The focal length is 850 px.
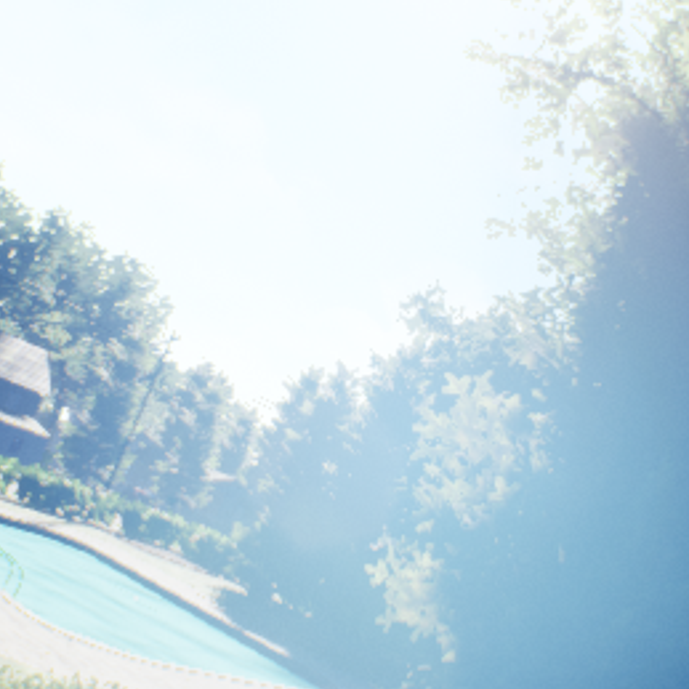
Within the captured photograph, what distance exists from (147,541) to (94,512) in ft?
12.9

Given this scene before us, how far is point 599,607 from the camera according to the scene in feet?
56.1

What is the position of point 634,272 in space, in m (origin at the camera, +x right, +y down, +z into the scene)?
(6.63, -1.61, 19.02)

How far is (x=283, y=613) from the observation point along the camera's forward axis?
3907cm

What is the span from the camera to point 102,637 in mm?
33793

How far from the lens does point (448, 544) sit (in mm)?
19045

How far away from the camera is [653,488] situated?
1660cm

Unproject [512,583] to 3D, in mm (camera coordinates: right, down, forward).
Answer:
(3734, 5259, 18562)

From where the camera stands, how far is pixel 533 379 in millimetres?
20560

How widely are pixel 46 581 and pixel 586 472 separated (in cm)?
2712

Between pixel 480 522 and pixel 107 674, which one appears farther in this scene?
pixel 480 522

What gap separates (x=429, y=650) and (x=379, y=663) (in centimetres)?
217

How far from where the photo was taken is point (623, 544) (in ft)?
52.8

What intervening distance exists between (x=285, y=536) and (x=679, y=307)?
2797 cm

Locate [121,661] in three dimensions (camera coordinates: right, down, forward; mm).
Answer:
(-4684, 6749, 18378)

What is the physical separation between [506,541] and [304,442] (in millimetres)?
25732

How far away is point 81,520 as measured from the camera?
48.0 metres

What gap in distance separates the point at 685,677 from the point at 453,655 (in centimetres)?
651

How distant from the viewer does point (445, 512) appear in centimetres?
1846
